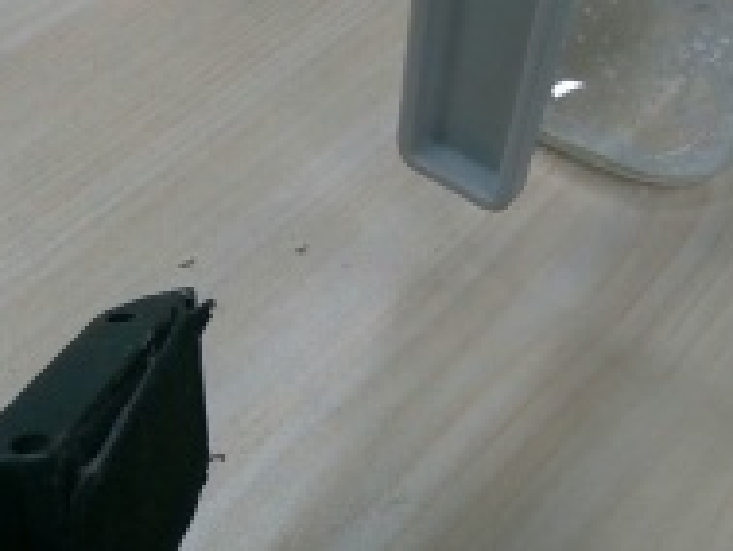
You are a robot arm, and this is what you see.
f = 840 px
(1) Estimate the distance from the camera to the jar located at x=703, y=5. Reply in plain English.
Solution: Around 13.4 centimetres.
(2) Tell me the distance from the viewpoint to point x=133, y=226. Reply in plain English.
Solution: 16.3 centimetres.
(3) Where along the depth axis is point x=715, y=285, counting from the camera? Reply in plain English.
Solution: I'd say 15.5 centimetres.
(4) Judging from the image, how far is the jar located at x=703, y=5 from point x=409, y=145? Reply in plain English.
Solution: I get 5.3 centimetres.
(5) Taking depth into account, what's the distance between point x=715, y=285 and point x=358, y=355? Reply in plain English.
Solution: Best guess: 6.9 centimetres.
(6) Report the depth value at point x=234, y=71. Reply in plain English.
Solution: Approximately 18.8 centimetres.
